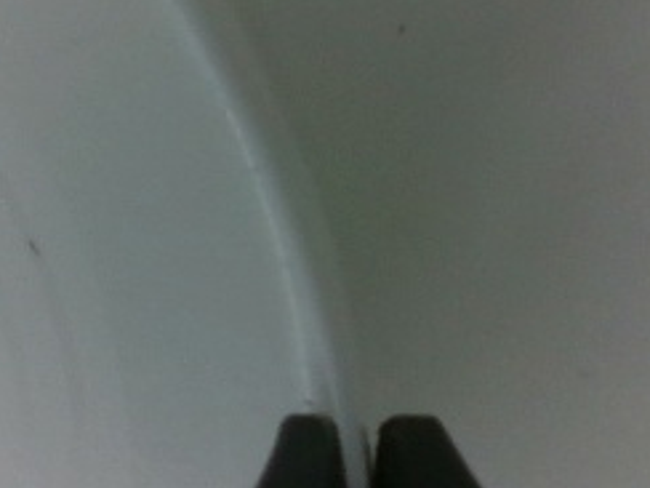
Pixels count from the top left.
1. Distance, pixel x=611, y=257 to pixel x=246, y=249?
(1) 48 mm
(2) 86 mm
1
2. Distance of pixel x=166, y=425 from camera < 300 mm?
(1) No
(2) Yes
2
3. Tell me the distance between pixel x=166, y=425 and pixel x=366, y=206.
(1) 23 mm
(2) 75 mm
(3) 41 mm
3
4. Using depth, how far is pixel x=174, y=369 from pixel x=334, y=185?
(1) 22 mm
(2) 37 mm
2
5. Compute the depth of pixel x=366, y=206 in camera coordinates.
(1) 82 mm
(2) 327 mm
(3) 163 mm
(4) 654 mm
3
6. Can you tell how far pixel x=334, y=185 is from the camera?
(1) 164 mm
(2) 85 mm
1
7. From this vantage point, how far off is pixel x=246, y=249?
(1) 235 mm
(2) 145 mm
2
